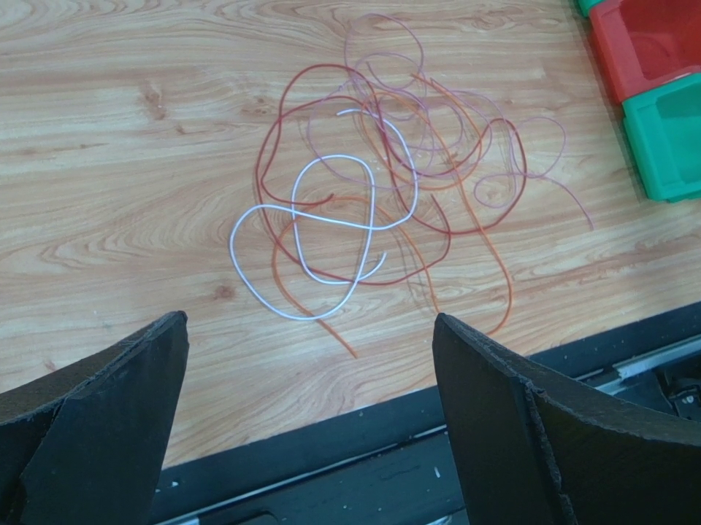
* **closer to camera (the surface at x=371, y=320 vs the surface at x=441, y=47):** the surface at x=371, y=320
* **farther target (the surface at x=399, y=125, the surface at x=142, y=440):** the surface at x=399, y=125
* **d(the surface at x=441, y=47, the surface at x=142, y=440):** 51 centimetres
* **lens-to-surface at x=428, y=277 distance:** 44 centimetres
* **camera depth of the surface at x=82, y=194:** 34 centimetres
